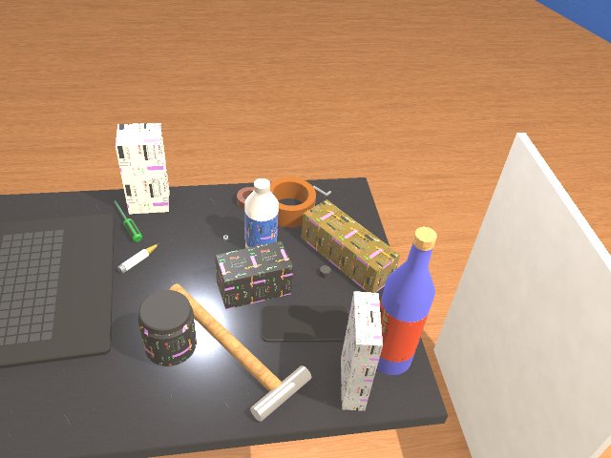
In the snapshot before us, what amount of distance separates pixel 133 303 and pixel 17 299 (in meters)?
0.20

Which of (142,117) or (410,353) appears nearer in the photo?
(410,353)

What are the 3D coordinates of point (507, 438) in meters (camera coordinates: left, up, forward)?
(-0.511, -0.531, 1.497)

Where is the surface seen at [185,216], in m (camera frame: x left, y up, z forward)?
(0.252, 0.027, 1.241)

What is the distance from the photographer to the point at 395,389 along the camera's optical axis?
0.98 metres

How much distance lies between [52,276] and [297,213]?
0.48 meters

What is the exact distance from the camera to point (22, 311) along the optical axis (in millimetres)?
1028

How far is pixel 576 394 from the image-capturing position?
1.19m

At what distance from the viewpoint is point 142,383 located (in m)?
0.96

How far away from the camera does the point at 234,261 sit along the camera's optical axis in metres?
1.05

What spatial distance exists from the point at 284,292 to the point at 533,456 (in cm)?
75.4

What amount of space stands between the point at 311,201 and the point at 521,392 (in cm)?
69.8

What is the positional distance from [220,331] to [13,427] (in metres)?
0.34

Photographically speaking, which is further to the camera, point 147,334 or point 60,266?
point 60,266

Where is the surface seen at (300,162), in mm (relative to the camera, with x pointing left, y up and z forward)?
(24, 297, 2647)

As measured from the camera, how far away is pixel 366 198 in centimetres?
131.7

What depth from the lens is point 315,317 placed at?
1066 mm

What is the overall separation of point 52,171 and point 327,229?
5.810 ft

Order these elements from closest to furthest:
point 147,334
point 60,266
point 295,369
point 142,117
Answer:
point 147,334, point 295,369, point 60,266, point 142,117

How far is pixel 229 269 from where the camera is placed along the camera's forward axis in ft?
3.41

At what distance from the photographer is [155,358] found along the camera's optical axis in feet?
3.17

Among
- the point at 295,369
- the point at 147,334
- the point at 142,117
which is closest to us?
the point at 147,334

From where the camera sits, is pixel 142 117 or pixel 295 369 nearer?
pixel 295 369
